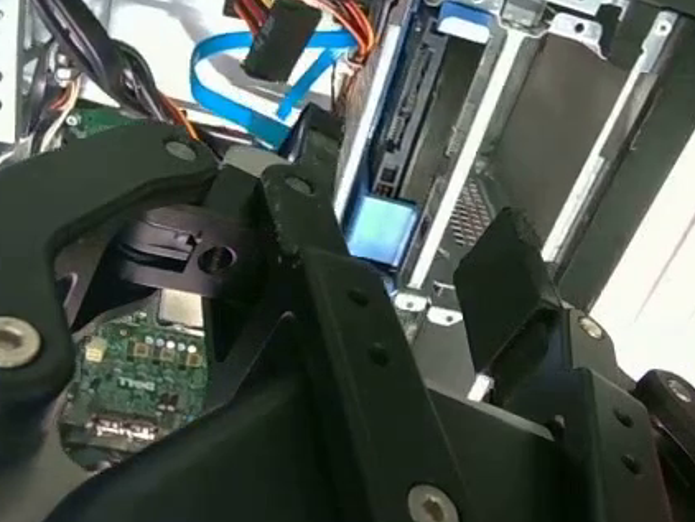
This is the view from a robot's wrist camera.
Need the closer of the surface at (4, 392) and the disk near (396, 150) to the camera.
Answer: the surface at (4, 392)
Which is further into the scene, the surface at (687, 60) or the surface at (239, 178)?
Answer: the surface at (687, 60)
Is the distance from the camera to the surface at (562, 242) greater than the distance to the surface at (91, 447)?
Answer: no
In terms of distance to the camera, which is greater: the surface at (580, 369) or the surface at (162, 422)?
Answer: the surface at (162, 422)
